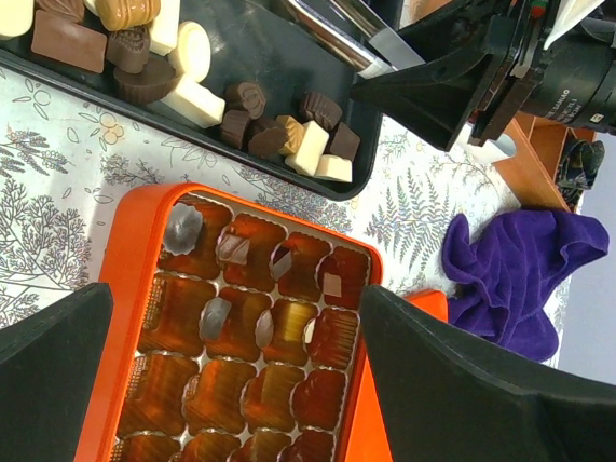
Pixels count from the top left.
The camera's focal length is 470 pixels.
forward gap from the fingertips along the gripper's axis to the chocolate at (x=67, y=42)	14.2 centimetres
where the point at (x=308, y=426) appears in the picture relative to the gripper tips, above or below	below
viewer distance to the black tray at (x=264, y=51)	33.1 centimetres
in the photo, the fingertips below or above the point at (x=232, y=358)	above
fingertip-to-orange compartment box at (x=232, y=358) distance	14.2 centimetres
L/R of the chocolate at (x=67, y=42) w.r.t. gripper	left
